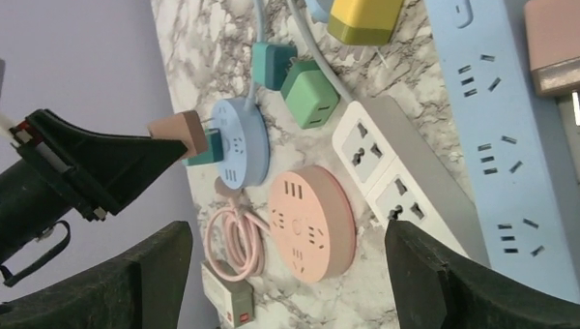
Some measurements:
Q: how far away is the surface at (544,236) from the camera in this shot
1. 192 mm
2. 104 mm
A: 1.
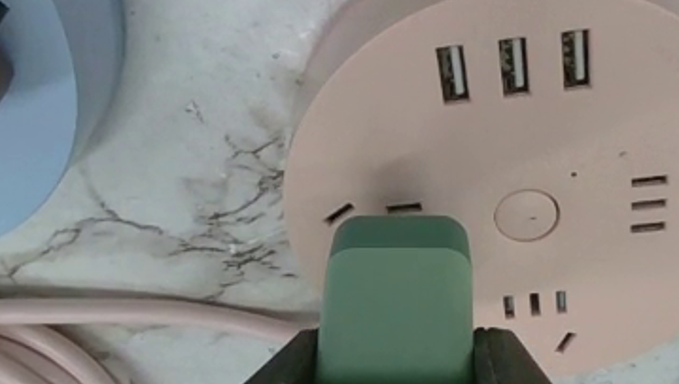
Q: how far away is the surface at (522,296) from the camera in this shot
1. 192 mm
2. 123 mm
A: 1.
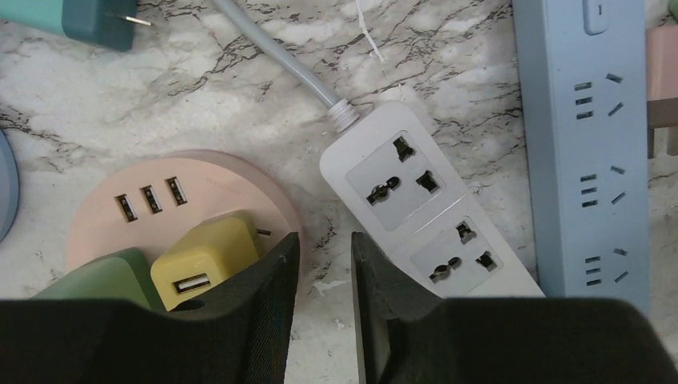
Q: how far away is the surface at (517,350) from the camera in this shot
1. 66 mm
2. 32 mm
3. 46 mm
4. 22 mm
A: 2.
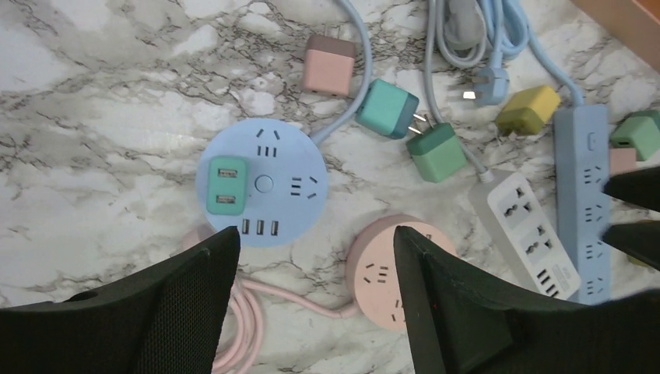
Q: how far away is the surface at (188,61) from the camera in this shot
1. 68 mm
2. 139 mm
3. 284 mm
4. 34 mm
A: 3.
